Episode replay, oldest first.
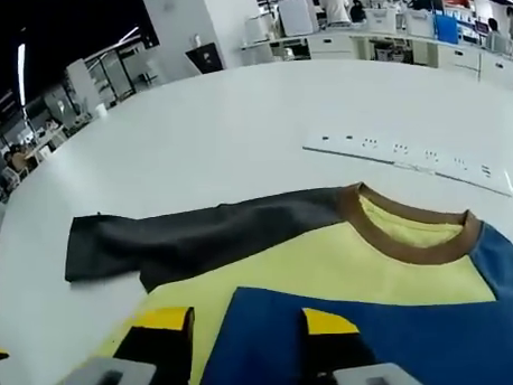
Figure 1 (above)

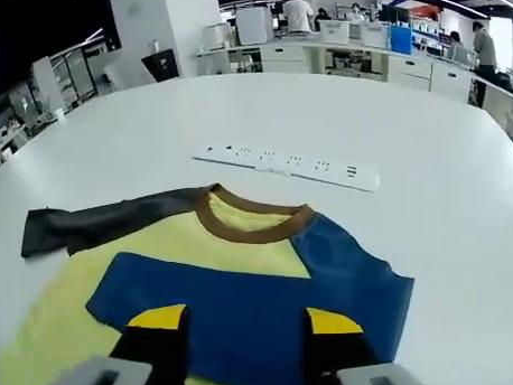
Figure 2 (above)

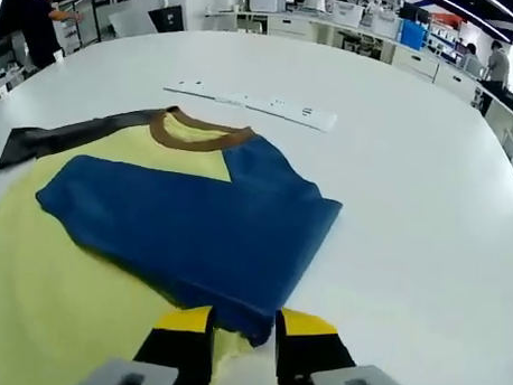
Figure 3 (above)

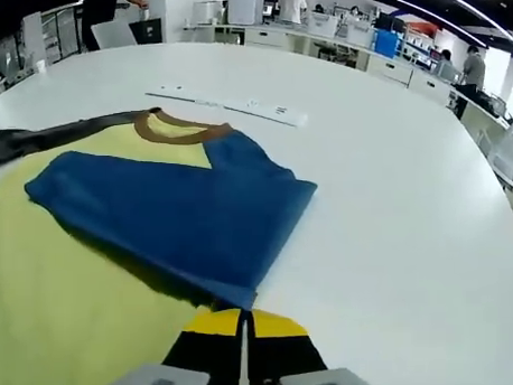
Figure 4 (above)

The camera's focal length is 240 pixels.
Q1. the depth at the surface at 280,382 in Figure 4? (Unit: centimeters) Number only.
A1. 5.4

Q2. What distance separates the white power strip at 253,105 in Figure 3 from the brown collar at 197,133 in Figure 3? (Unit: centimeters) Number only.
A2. 10.4

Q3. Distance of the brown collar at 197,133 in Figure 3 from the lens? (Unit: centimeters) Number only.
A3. 26.3

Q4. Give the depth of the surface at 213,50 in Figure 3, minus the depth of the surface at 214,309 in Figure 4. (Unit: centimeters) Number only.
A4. 45.2

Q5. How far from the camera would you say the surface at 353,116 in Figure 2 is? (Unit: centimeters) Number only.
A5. 45.4

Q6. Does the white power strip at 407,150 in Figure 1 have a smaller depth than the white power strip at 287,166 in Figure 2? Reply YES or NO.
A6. YES

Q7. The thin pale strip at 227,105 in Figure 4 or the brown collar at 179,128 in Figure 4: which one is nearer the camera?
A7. brown collar

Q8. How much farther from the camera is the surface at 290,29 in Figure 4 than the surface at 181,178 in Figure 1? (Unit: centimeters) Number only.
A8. 148.6

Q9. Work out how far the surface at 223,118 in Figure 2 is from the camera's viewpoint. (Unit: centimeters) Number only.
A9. 51.1

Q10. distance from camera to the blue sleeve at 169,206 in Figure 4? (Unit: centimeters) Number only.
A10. 18.3

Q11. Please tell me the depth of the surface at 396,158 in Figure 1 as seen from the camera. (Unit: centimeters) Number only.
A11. 24.6

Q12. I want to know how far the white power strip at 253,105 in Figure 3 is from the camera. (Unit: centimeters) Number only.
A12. 32.3

